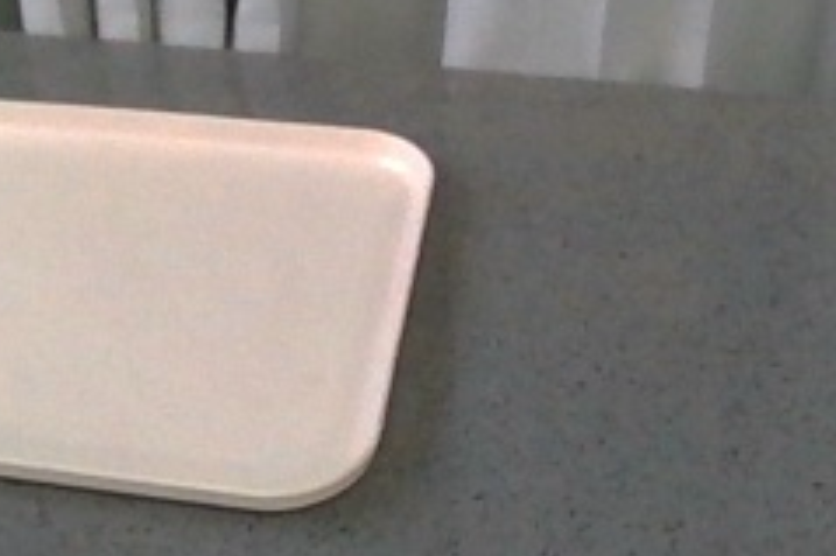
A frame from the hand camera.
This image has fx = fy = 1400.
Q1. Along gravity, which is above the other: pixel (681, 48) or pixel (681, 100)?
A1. pixel (681, 48)

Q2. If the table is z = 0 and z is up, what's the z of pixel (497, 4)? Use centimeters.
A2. 4.2 centimeters

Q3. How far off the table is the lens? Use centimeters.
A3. 31.3 centimeters

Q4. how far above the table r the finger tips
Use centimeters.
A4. 24.0 centimeters

